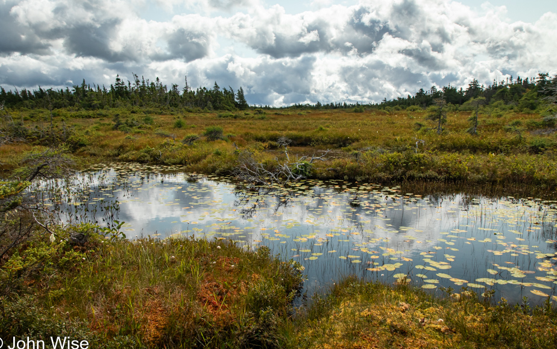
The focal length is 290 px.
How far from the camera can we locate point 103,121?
137 feet

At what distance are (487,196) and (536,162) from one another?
454cm

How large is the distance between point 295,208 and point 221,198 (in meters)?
3.03

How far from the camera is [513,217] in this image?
26.6 ft

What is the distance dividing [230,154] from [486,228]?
13061mm

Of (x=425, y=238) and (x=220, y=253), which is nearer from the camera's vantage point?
(x=220, y=253)

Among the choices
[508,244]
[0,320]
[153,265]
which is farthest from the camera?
[508,244]

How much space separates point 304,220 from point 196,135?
18.2 m

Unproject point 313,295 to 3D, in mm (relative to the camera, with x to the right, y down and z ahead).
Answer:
(531, 1822, 4332)

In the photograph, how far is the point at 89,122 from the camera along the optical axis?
132ft

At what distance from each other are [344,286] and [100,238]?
14.3 ft

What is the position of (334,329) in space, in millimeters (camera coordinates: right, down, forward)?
(671, 1868, 3459)

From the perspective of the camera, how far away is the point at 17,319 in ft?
9.08

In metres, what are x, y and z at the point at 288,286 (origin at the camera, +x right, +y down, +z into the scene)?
(0.16, 1.88, 4.79)

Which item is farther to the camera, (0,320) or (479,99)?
(479,99)

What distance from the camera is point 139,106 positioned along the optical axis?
222 feet

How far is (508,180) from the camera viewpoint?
1214 cm

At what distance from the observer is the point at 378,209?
9.11m

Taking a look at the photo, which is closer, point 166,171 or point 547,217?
point 547,217

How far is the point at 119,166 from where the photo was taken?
18.0 m

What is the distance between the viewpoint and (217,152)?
1802 cm

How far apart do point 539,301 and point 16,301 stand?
6931 millimetres

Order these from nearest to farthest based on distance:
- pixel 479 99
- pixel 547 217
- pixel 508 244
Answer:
pixel 508 244 < pixel 547 217 < pixel 479 99
